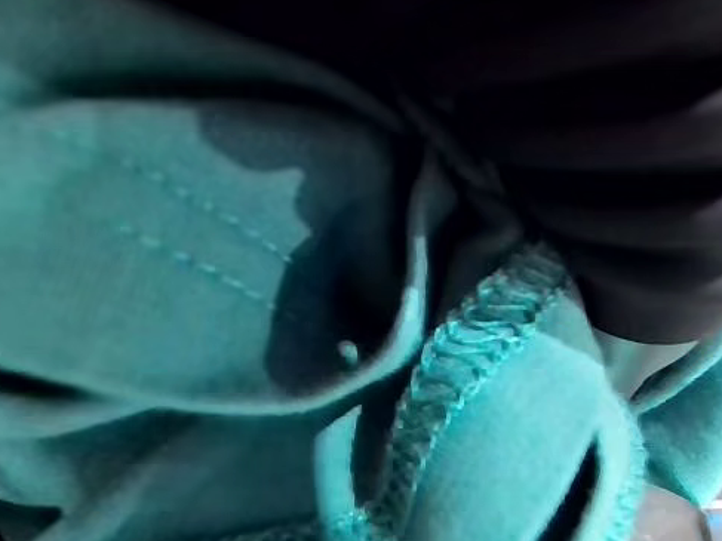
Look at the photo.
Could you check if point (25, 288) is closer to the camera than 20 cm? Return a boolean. true
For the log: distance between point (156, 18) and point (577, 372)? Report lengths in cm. 8
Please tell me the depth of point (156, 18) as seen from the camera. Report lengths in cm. 7
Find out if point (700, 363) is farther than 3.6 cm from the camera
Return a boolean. true
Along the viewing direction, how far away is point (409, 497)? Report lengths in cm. 6
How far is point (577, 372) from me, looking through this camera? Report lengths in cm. 6
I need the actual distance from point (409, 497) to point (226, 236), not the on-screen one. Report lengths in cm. 5
